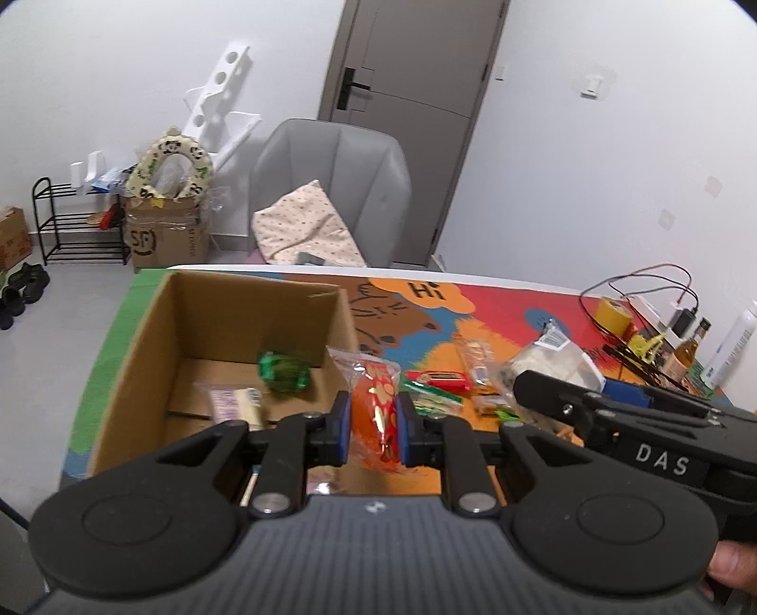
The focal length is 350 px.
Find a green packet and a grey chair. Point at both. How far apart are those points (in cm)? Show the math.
Green packet: at (283, 373), depth: about 28.6 cm
Grey chair: at (330, 188), depth: about 100.1 cm
Offset across the image: about 43.2 cm
Depth offset = 100.1 - 28.6 = 71.5 cm
Total distance = sqrt(offset across the image^2 + depth offset^2) = sqrt(43.2^2 + 71.5^2) = 83.5 cm
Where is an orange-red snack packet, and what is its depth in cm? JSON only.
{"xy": [375, 406], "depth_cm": 13.9}
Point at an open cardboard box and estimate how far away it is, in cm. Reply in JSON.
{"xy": [246, 303], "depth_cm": 28.6}
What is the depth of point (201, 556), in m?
0.04
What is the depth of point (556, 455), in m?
0.08
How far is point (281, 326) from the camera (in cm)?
30.6
